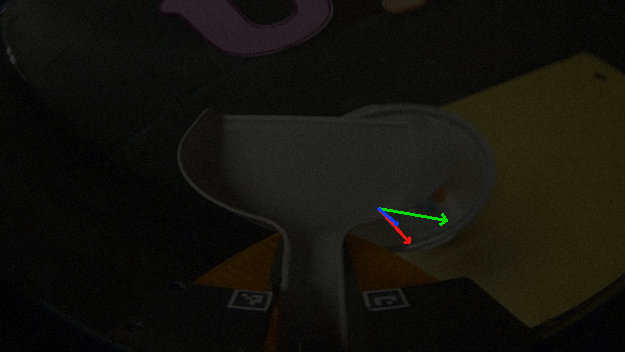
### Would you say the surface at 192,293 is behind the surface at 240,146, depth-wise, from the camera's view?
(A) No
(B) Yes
A

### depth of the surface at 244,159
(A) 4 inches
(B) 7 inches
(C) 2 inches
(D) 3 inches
B

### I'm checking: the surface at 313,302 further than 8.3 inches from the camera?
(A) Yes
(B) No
B

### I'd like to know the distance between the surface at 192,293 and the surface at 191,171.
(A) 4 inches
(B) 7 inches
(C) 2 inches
A

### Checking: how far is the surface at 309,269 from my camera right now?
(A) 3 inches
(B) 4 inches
B

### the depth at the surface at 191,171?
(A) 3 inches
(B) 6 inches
B

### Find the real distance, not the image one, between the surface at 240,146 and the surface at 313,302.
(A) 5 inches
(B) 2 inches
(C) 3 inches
A

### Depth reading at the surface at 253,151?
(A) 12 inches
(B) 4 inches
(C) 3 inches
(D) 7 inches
D

